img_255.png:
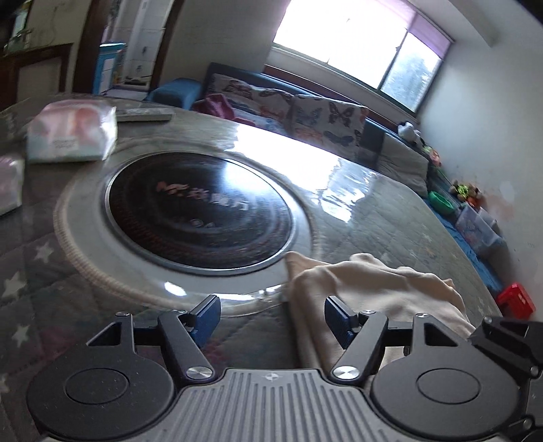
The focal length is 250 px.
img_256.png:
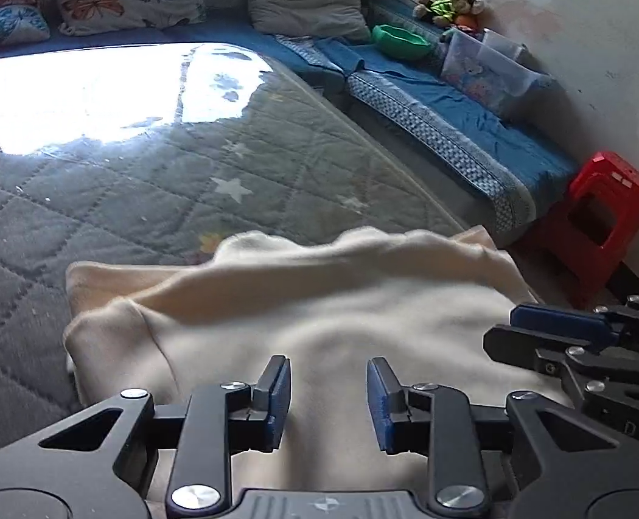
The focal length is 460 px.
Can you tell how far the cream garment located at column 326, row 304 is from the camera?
22.0 centimetres

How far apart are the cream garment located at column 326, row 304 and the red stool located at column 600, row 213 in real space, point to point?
163.3 centimetres

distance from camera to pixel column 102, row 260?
22.5 centimetres

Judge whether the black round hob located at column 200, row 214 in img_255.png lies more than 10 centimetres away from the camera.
Yes

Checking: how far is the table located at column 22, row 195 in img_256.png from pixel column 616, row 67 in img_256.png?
198.4 centimetres

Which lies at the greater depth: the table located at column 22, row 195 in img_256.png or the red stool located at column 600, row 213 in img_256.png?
The red stool

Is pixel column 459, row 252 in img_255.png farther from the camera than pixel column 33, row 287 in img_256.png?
Yes

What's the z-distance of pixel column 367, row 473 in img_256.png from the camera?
15.0 centimetres

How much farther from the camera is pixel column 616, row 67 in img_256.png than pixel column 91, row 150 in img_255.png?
120.3 centimetres

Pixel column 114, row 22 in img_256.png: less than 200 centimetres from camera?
Yes

